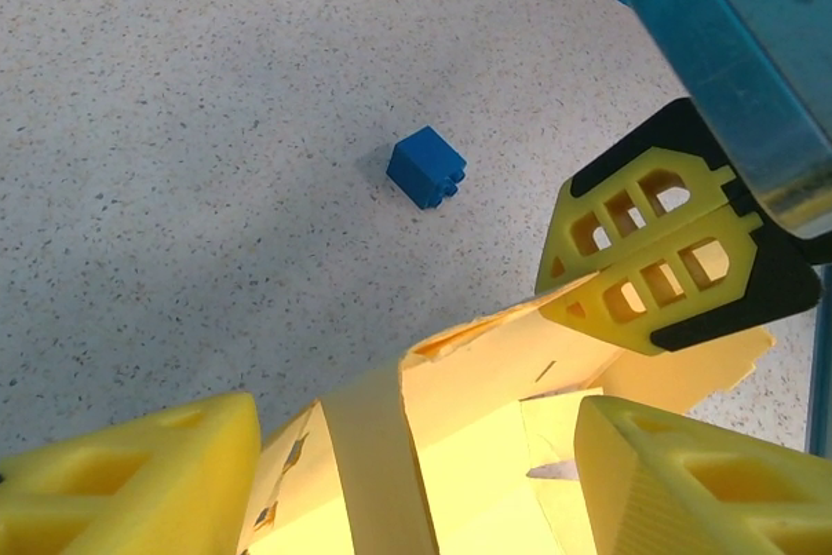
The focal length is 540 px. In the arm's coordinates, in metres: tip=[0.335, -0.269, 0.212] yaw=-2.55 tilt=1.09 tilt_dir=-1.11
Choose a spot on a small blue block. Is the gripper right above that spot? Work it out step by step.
Small blue block: pixel (426, 167)
Where the gripper would land: (404, 433)
Error right in the picture ≈ 0.045 m
Error up in the picture ≈ 0.201 m
Picture right, in the arm's axes = (cos(yaw), sin(yaw)) = (cos(-2.55), sin(-2.55)) = (-0.830, -0.558)
Picture up, in the arm's axes = (-sin(yaw), cos(yaw)) = (0.558, -0.830)
Move = error right * picture right + error up * picture up = 0.045 * (-0.830, -0.558) + 0.201 * (0.558, -0.830) = (0.075, -0.192) m
Target = tip + move = (0.335, -0.269) + (0.075, -0.192) = (0.410, -0.461) m
Length of the move = sqrt(0.075^2 + (-0.192)^2) = 0.206 m
Lined up (within 0.02 m)? 0.206 >= 0.02, so no
